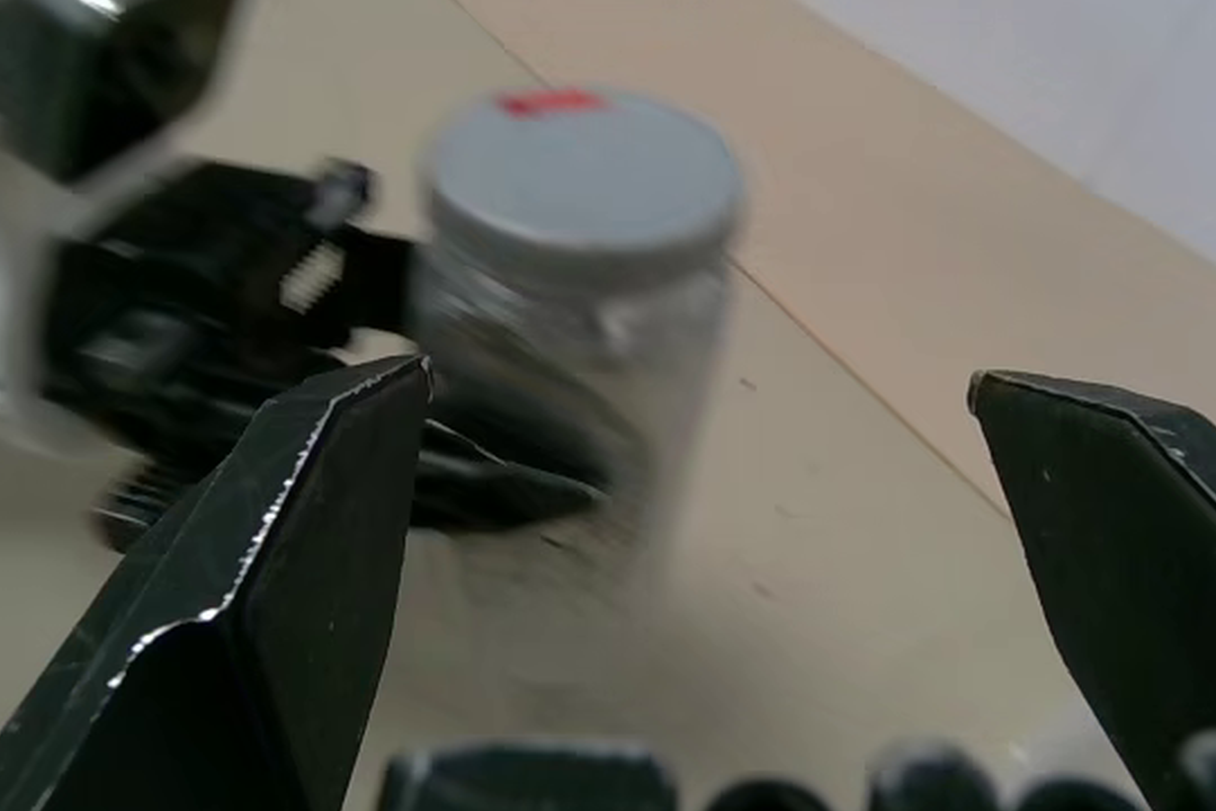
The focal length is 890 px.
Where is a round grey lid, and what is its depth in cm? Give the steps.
Location: (600, 190)
Edge pixels: (426, 189), (741, 189)
Span in pixels = 741 − 426 = 315 px
Actual span ≈ 4.7 cm
Depth = focal length × actual span ÷ span in pixels = 890 × 4.7 ÷ 315 = 13.3 cm
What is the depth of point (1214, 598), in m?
0.066
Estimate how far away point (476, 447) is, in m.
0.151
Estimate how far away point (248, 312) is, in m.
0.160
